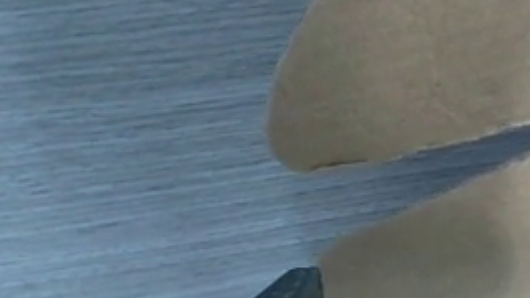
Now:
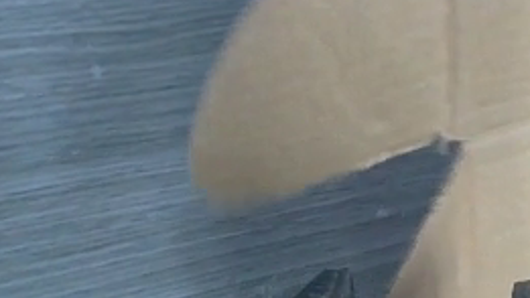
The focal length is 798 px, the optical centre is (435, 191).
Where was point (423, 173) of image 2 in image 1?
out of view
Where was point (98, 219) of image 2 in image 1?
[259, 135]
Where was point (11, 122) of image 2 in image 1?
[184, 35]
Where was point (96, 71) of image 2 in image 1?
out of view
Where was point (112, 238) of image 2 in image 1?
[271, 154]
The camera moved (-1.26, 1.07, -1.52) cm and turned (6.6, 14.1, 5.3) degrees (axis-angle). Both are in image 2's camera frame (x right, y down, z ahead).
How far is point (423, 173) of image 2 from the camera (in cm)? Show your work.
Match in image 1: out of view, so can't triangulate
Estimated depth: about 32.7 cm
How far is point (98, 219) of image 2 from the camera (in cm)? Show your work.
Match in image 1: (259, 135)
Lens distortion: small
Without the rotation = (259, 135) rotated by (-6.6, -14.1, -5.3) degrees = (36, 254)
Parallax in x = 36 - 98 = -62 px
Pixels from centre = 36 - 435 = -399 px
Depth = (focal length * move right - pixels from centre * move ahead) / parallax = (798 * (-1.26) - (-399) * (-1.52)) / (-62) = (-1005.48 - 606.48) / (-62) = -1611.96 / (-62) = 26.0 cm
